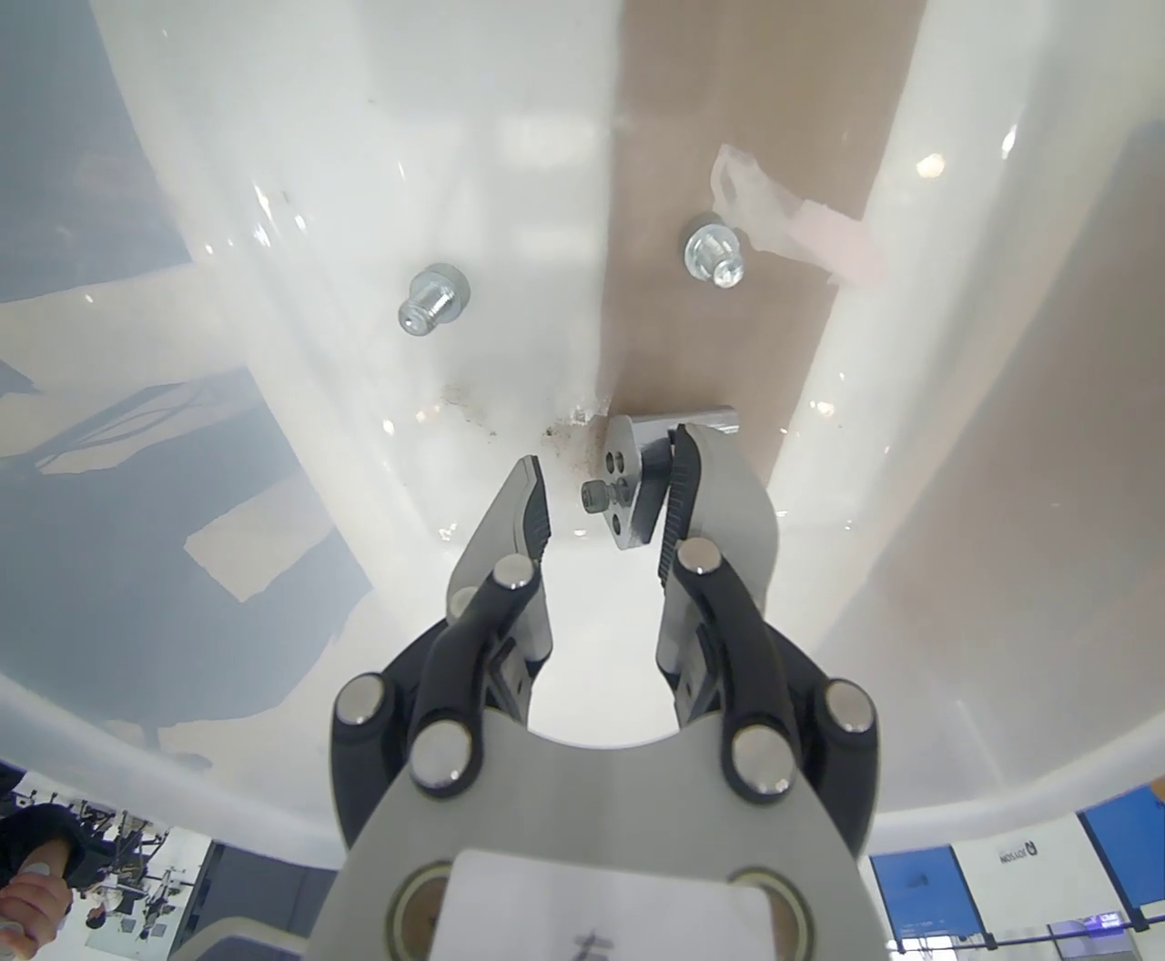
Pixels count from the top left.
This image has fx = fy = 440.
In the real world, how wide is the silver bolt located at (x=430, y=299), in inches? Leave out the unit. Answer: 0.5
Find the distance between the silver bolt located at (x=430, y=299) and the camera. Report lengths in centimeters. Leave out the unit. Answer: 9.8
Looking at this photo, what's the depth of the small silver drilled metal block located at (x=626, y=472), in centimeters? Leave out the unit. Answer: 12.5
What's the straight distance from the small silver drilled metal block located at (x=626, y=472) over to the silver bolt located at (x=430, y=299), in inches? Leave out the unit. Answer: 2.7
